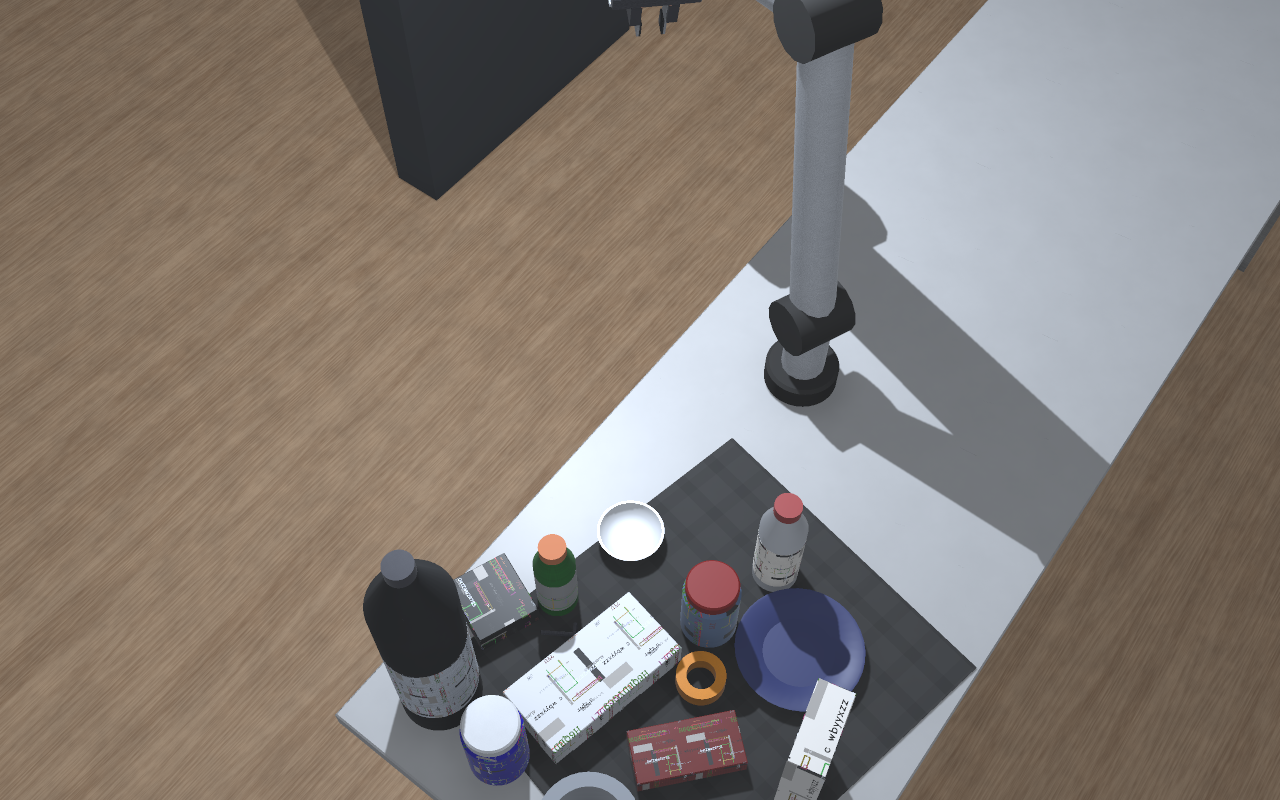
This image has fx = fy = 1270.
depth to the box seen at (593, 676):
1.34 meters.
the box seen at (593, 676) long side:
0.18 meters.
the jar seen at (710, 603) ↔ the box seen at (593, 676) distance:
0.15 meters.
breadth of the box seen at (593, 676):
0.09 meters.
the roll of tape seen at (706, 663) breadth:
0.05 meters.
